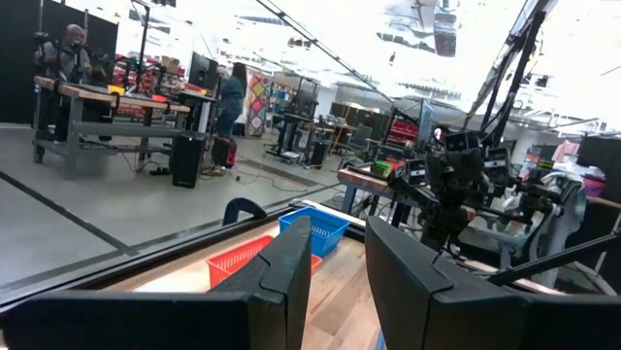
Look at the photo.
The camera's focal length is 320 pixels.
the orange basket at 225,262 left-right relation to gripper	left
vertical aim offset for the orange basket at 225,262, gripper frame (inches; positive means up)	-8
